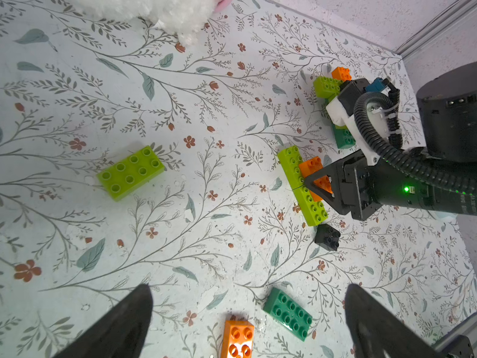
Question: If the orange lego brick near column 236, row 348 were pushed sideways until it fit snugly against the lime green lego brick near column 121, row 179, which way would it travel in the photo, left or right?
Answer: Left.

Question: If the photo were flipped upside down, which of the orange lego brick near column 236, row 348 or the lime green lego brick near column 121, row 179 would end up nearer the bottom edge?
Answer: The lime green lego brick.

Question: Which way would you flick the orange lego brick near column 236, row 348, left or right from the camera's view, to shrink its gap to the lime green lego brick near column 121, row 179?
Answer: Left.

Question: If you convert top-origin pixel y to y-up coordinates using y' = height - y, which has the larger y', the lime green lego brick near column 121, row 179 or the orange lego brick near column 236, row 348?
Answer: The lime green lego brick.

